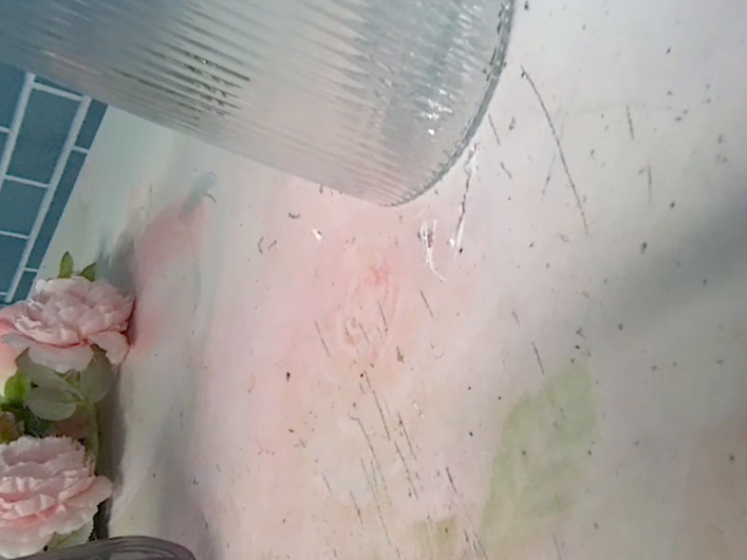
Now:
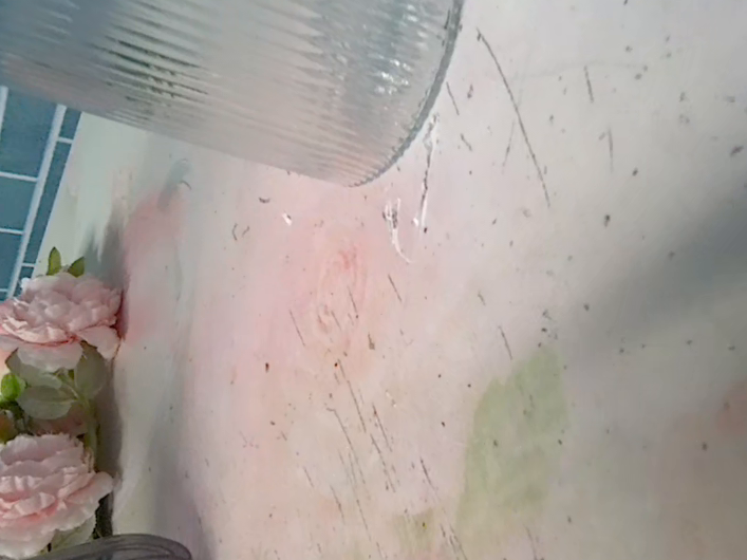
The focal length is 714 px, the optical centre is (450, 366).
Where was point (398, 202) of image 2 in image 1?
[434, 223]
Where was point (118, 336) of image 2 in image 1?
[128, 342]
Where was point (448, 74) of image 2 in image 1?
[491, 106]
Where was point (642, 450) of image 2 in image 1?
[671, 461]
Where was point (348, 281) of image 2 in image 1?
[378, 296]
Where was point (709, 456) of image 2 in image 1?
[736, 467]
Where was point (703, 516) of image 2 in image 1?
[728, 522]
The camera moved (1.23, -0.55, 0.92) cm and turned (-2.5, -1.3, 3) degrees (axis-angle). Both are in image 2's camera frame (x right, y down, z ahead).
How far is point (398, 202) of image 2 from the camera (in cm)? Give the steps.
Match in image 1: (434, 223)
Lens distortion: small, but non-square pixels can throw off triangulation
Estimated depth ≈ 20.0 cm
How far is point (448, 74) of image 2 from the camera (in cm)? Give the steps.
Match in image 1: (491, 106)
Lens distortion: small, but non-square pixels can throw off triangulation
Estimated depth ≈ 18.4 cm
